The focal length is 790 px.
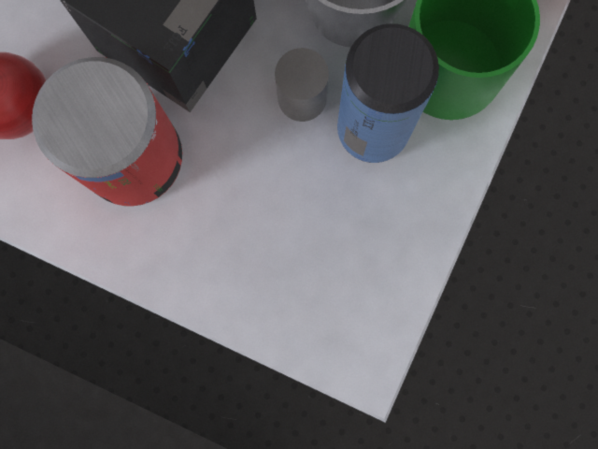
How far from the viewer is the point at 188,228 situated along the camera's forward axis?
56.9 cm

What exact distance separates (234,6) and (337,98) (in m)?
0.104

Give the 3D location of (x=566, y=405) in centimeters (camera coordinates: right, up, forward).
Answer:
(42.3, -28.6, 125.0)

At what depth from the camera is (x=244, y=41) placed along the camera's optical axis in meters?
0.589

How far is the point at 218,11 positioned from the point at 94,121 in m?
0.109

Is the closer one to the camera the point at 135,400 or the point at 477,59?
the point at 477,59

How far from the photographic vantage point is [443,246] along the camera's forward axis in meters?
0.565

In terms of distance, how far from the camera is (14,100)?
20.91 inches

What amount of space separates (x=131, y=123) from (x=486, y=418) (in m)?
0.949

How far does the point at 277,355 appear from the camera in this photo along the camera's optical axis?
555 millimetres

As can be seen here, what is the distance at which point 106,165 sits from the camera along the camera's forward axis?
0.464 meters

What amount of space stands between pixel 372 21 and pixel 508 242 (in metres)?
0.843

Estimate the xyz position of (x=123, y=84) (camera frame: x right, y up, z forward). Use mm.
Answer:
(-104, 83, 470)

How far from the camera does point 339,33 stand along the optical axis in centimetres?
55.1

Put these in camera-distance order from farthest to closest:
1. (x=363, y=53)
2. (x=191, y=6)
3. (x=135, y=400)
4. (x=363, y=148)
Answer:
(x=135, y=400) > (x=363, y=148) > (x=191, y=6) > (x=363, y=53)

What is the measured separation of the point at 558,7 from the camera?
1.935 ft

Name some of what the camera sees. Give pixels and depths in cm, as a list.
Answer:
- cylinder [302,83]: 52.8 cm
